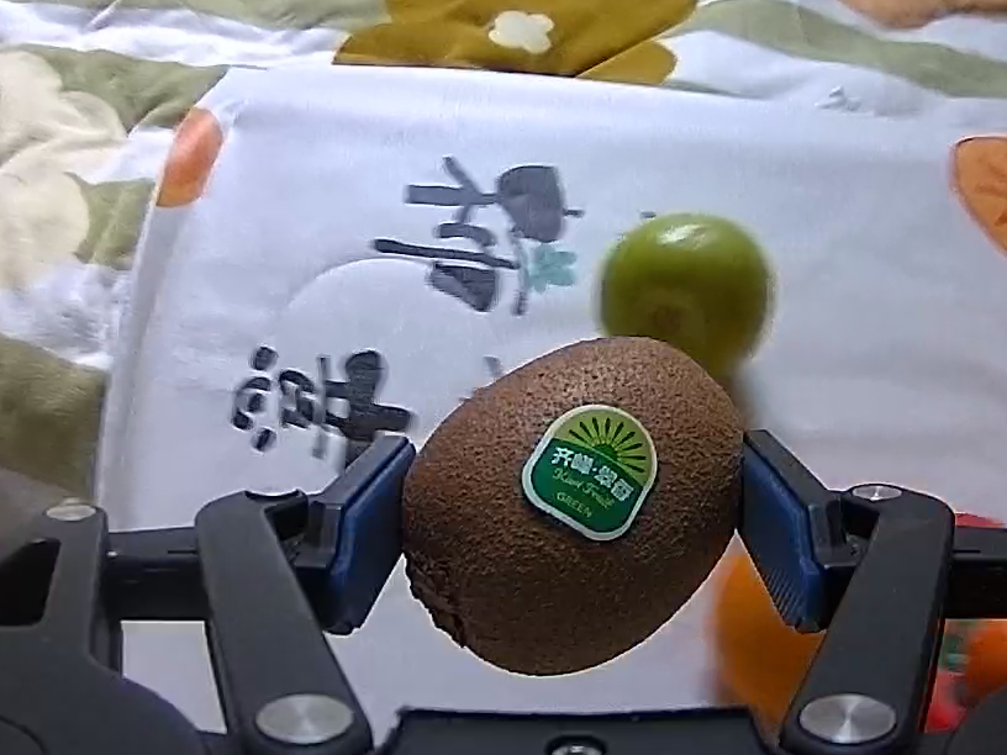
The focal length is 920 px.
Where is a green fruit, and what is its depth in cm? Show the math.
Pixel: (685, 284)
Opposite edges: (610, 253), (767, 318)
Size in the image = √((767 − 610)² + (318 − 253)²) = 170 px
Actual size ≈ 5.1 cm
Depth = focal length × actual size ÷ size in the image = 920 × 5.1 ÷ 170 = 27.6 cm
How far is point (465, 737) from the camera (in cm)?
6.1
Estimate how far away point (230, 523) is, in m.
0.10
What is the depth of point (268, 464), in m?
0.25
